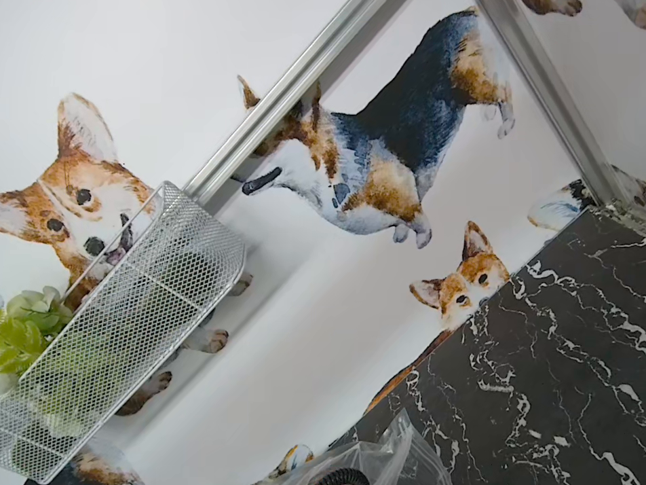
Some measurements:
If you measured straight from the spot at pixel (x=51, y=325) to the spot at pixel (x=549, y=454) with a ruler, what would you get (millimeters)?
~602 mm
Which one is more in the foreground, the spot at pixel (x=549, y=454) or the spot at pixel (x=68, y=217)?
the spot at pixel (x=549, y=454)
Depth difference? the spot at pixel (x=76, y=473) vs. the spot at pixel (x=51, y=325). (in millimeters)
~193 mm
How far does the camera sit from the spot at pixel (x=526, y=45) (millimeters)?
~572 mm
